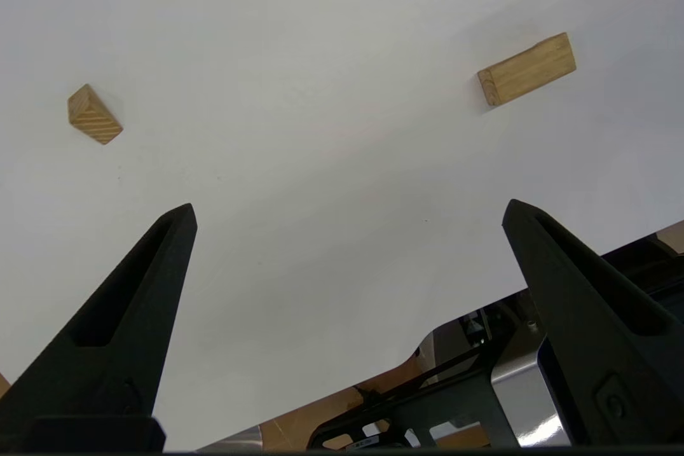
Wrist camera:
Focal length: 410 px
Give me the width of the striped triangular block near (95, 114), please. Tell me briefly.
Around 0.032 m, I'd say.
If you measured straight from the arched block near (527, 69) to the striped triangular block near (95, 114) with a ruler, what would you get? Answer in a sentence.
The distance is about 0.351 m.
